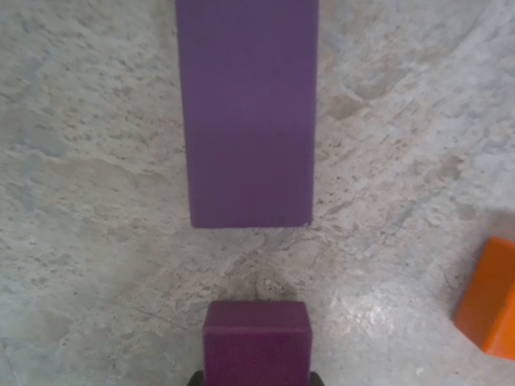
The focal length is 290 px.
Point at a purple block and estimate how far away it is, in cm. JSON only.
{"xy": [251, 370], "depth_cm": 7.7}
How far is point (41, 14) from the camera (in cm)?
6.9
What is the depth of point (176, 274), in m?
0.085
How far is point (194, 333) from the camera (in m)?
0.090
